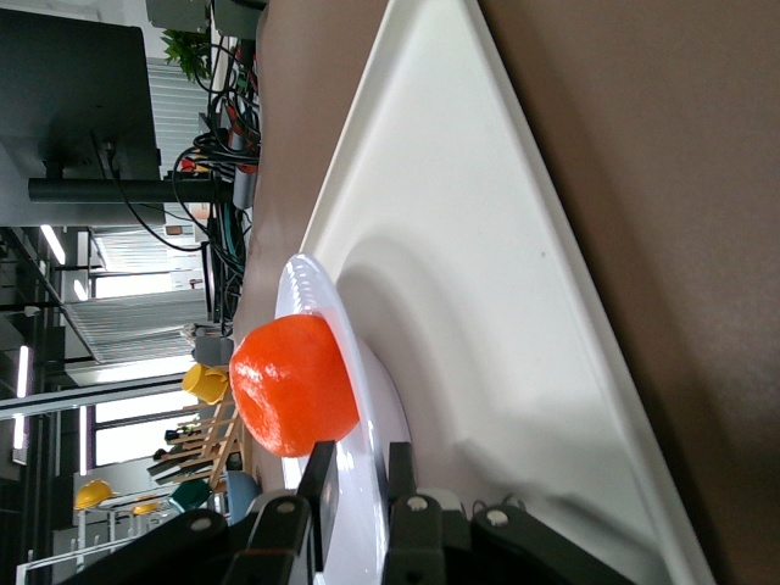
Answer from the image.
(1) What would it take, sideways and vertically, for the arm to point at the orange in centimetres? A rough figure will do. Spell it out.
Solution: left by four centimetres; up by one centimetre
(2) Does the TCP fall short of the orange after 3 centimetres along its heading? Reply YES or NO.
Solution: YES
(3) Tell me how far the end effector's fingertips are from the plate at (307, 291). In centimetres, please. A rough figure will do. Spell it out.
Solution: eleven centimetres
